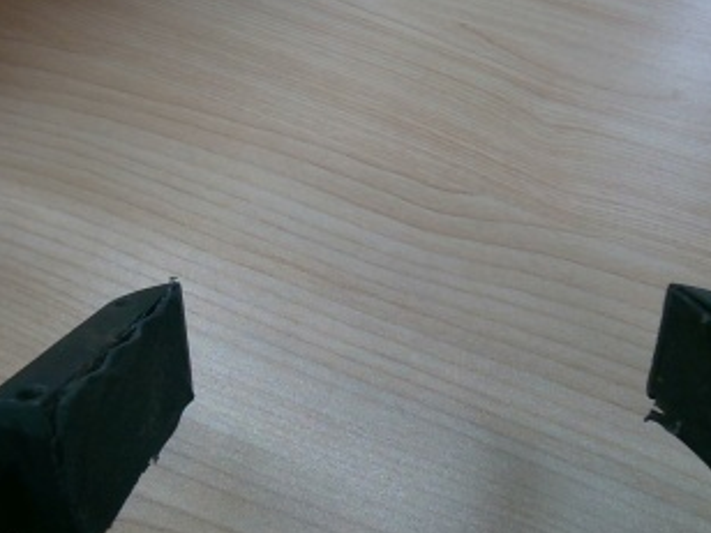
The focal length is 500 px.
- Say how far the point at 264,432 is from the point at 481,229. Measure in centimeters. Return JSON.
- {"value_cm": 9.0}
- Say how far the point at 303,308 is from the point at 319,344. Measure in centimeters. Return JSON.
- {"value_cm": 1.2}
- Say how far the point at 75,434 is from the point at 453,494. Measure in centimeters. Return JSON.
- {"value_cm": 8.6}
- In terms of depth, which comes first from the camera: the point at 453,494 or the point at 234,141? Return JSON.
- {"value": "point at 453,494"}
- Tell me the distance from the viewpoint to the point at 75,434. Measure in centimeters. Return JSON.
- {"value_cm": 6.1}
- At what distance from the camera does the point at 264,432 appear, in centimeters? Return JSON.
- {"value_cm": 12.1}
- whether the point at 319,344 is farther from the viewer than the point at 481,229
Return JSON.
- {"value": false}
